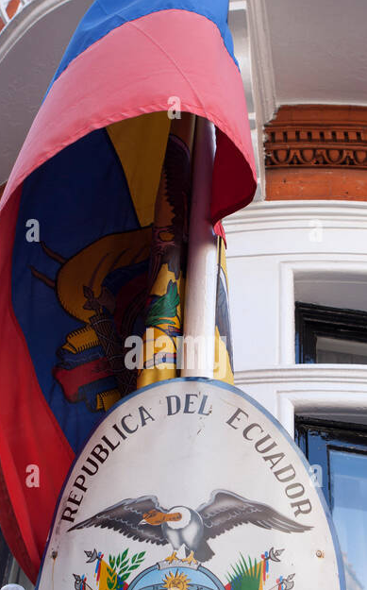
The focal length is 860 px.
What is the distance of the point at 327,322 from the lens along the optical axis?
417 cm

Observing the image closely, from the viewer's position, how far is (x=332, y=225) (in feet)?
13.8

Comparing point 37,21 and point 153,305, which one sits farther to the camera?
point 37,21

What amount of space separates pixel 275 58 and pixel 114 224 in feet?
6.27

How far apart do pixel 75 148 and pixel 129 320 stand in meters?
0.60

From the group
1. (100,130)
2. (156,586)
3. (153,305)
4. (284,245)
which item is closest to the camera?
(156,586)

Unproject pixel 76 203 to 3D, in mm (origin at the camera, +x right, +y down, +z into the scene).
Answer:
(-344, -290, 2822)

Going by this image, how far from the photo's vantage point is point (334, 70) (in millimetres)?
4445

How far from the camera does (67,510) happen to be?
2.21m

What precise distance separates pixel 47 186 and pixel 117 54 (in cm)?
50

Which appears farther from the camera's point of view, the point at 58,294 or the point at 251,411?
the point at 58,294

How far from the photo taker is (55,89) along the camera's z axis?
2.57 metres

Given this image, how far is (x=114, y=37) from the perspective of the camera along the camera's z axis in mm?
2596

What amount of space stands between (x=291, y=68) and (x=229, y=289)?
1251mm

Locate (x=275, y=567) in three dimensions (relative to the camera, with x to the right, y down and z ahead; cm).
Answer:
(22, 64, 196)

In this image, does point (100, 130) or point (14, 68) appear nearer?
point (100, 130)

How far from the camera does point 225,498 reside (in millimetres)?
2052

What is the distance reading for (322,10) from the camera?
4222 mm

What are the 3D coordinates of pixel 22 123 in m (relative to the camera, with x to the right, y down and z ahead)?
(-0.90, -0.94, 4.92)

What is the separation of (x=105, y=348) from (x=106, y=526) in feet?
2.34

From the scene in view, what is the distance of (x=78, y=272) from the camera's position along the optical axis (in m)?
2.76

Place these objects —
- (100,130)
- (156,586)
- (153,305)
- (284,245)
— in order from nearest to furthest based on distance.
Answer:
(156,586) → (153,305) → (100,130) → (284,245)

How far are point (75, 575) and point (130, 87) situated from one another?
1.28m
